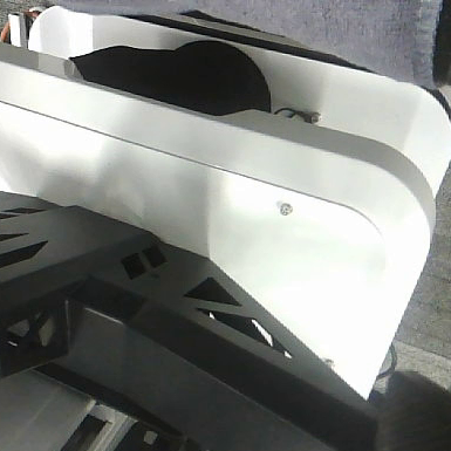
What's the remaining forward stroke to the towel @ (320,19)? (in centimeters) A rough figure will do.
10 centimeters
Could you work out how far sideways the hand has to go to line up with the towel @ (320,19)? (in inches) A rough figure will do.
right: 2 inches
